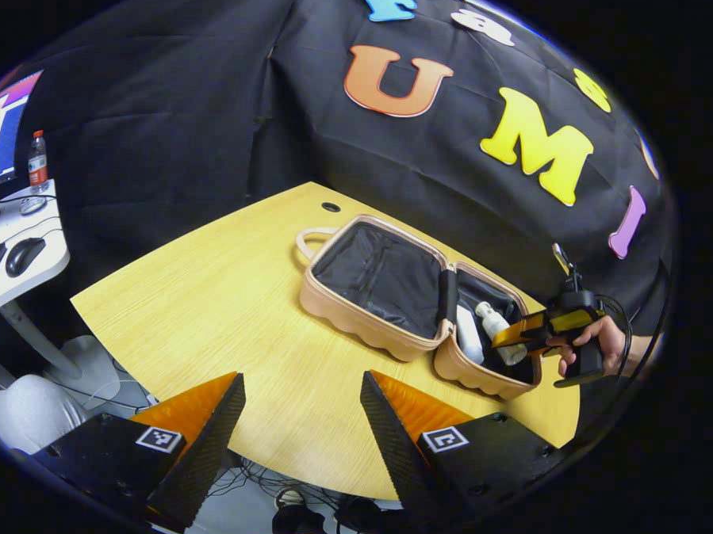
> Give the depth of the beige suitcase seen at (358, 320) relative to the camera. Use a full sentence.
The beige suitcase seen at (358, 320) appears at a camera distance of 307 mm.
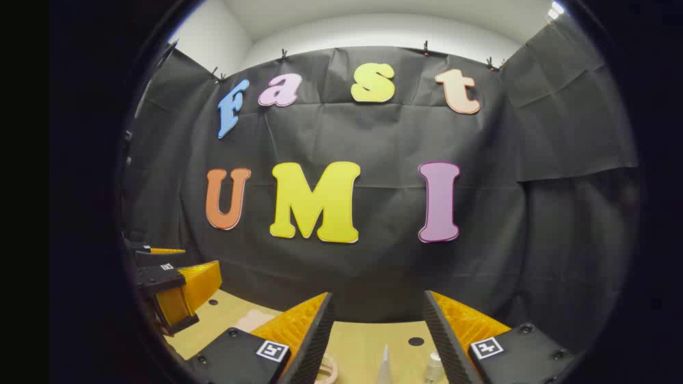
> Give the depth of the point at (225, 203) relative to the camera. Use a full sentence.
The point at (225, 203) appears at a camera distance of 970 mm.
